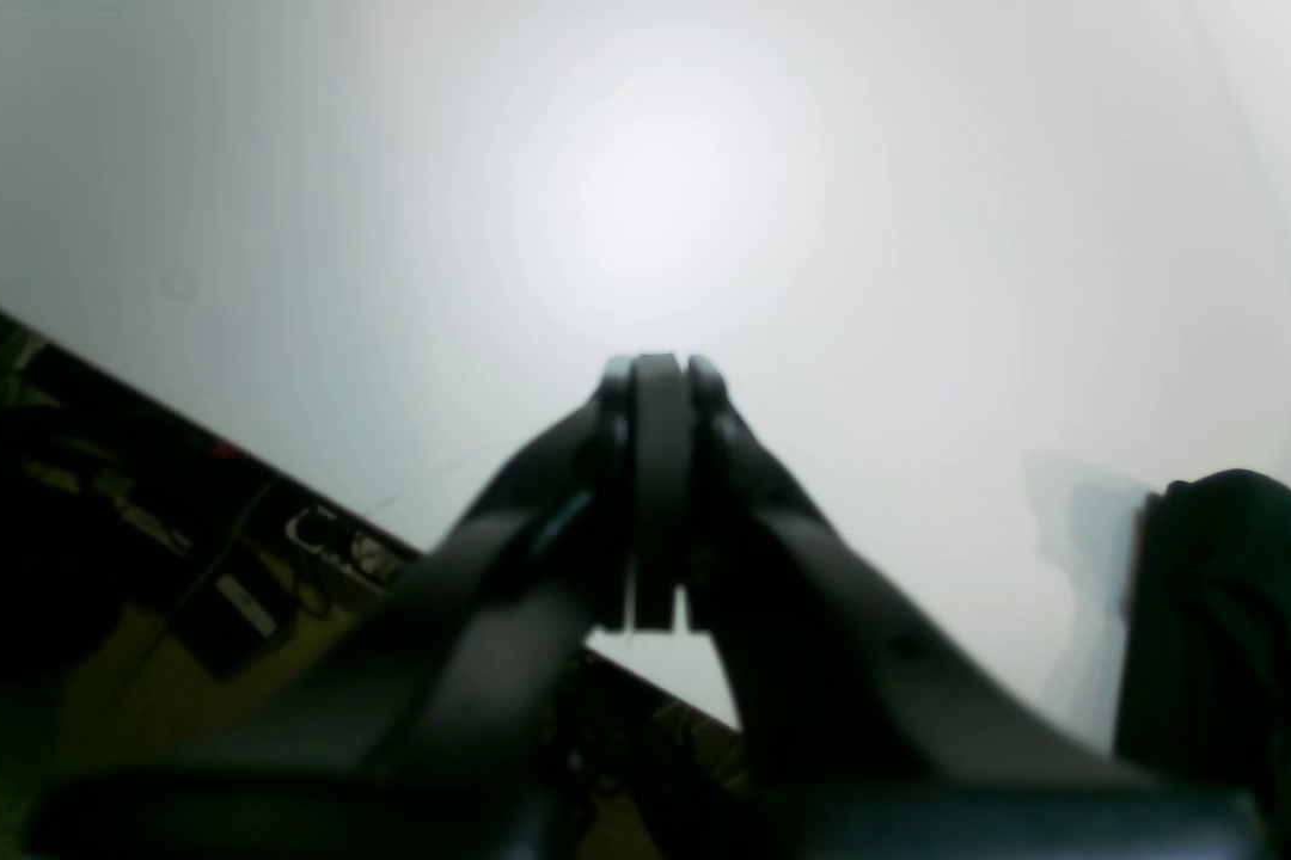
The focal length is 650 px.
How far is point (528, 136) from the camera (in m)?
0.210
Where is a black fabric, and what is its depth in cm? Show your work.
Position in the image: (1262, 646)
Opposite edges: (1256, 474), (1256, 797)
Size in the image = 797 - 474 = 323 px
Physical size ≈ 13.4 cm
Depth = focal length · physical size / size in the image = 650 · 13.4 / 323 = 27.0 cm
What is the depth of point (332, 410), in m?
0.188
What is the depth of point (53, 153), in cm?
17.4
